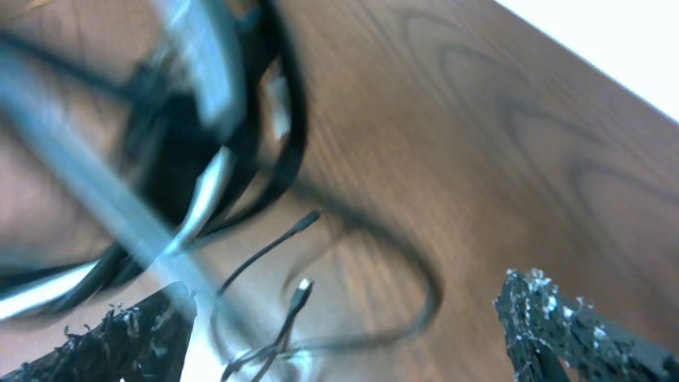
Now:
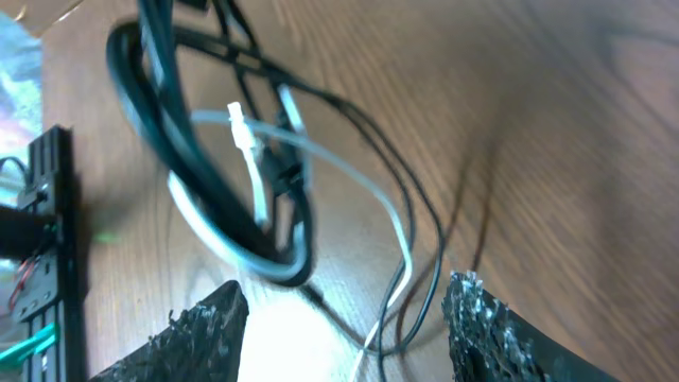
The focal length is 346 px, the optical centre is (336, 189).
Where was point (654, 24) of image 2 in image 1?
[546, 108]
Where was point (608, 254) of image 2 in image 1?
hidden
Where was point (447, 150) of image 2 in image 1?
[375, 209]
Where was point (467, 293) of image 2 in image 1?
on the gripper
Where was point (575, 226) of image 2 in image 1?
[486, 287]
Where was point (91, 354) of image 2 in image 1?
out of view
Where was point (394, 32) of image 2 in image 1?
[331, 90]
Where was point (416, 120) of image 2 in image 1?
[348, 178]
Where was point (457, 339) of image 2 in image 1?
on the gripper
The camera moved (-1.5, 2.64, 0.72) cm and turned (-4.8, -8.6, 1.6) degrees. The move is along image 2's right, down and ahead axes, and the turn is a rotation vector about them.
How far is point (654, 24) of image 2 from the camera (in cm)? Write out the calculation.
Same point in image 1: (546, 108)
Lens distortion: small
Corrected for the turn = (546, 108) rotated by (4.8, 8.6, -1.6) degrees = (629, 58)
Disparity in y = 58 - 24 = 34 px
Pixels from centre = 58 - 189 = -131 px
Depth = (focal length * move down - pixels from centre * move ahead) / disparity = (346 * 2.64 - (-131) * 0.72) / 34 = (913.44 - (-94.32)) / 34 = 1007.76 / 34 = 29.6 cm
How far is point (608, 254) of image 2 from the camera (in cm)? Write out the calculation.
Same point in image 1: hidden, so can't triangulate
Estimated depth: about 25.3 cm
